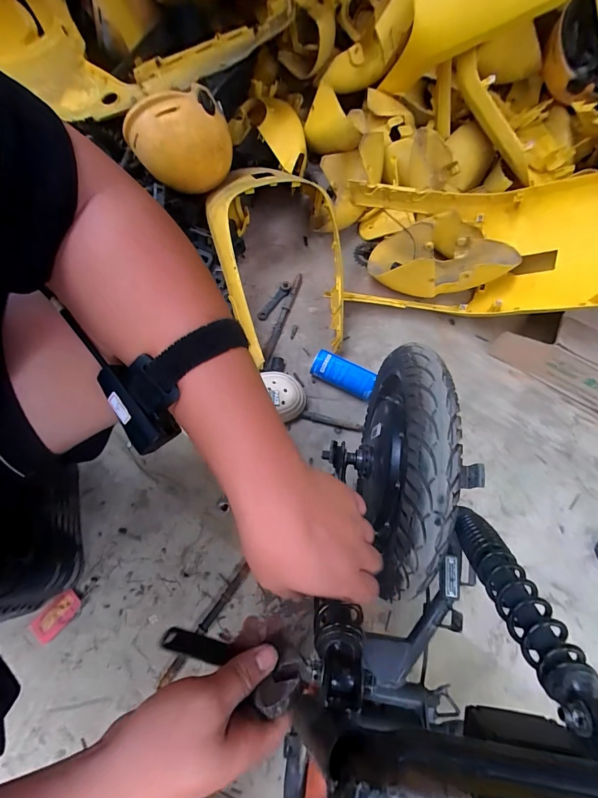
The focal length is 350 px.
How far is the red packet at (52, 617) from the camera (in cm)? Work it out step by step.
Opposite edges: (78, 594), (35, 638)
Physical size ~ 11.4 cm
Size in pixels = sqrt((78 - 35)**2 + (638 - 594)**2) = 62 px
Depth = focal length * physical size / size in pixels = 350 * 11.4 / 62 = 64.4 cm
